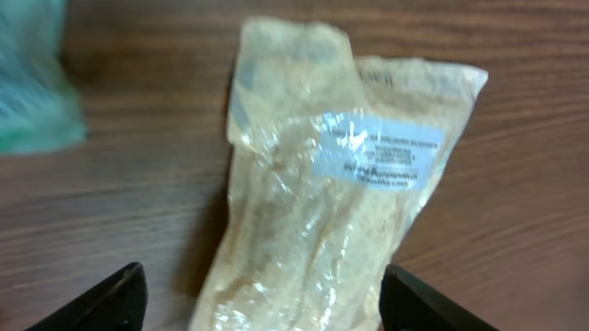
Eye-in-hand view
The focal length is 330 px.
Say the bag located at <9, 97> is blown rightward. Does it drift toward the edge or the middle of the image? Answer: The middle
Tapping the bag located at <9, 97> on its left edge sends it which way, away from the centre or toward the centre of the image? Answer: Toward the centre
